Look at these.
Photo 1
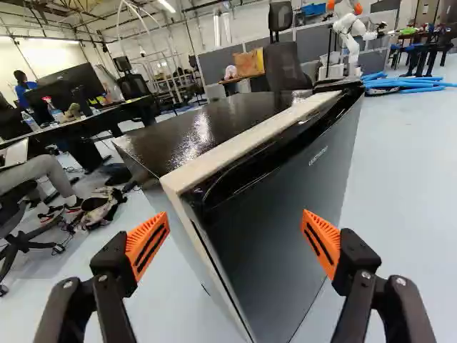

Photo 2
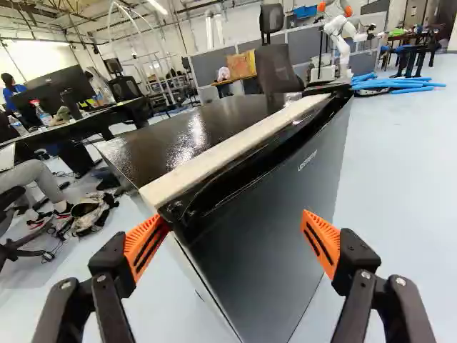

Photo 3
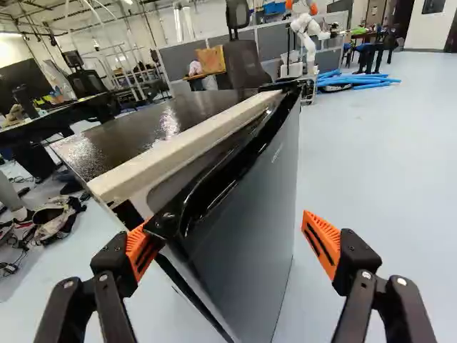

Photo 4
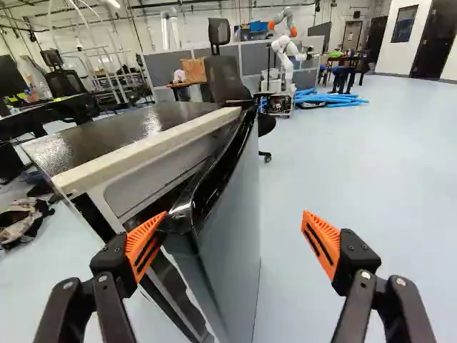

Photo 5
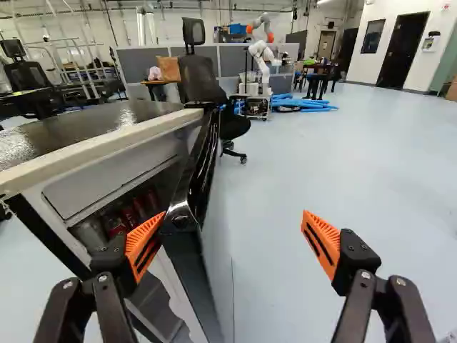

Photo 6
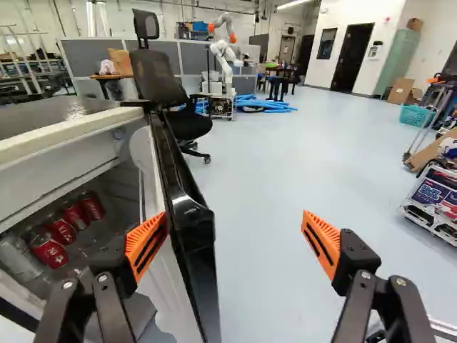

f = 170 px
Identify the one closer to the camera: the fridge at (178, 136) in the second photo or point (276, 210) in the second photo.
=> point (276, 210) in the second photo
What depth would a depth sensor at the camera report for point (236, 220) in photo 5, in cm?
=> 117.1
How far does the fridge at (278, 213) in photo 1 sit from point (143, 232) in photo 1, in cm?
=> 18.3
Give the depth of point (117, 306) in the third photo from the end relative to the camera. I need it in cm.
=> 8.7
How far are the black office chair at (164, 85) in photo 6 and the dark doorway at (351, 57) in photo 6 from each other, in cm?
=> 710.3
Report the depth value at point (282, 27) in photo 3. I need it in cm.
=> 296.7
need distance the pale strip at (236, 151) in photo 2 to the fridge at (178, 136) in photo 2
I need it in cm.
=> 16.1
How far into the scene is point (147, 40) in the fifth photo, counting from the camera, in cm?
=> 348.8
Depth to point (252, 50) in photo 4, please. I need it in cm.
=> 320.6
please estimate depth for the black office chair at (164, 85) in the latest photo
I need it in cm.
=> 152.0
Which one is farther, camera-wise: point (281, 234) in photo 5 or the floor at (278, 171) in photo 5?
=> floor at (278, 171) in photo 5
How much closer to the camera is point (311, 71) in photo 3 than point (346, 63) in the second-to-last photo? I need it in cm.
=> 415.4
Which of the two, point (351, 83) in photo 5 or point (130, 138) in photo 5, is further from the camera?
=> point (351, 83) in photo 5
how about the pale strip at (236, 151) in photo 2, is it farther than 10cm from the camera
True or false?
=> true
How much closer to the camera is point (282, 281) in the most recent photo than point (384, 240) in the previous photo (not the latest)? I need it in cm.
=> 15.5
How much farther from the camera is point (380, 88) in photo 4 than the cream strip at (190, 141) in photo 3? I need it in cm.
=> 419.7
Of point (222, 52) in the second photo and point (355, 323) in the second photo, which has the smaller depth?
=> point (355, 323) in the second photo
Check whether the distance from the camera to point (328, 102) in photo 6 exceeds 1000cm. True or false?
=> false
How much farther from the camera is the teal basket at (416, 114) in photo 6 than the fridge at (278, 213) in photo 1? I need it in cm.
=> 288.8
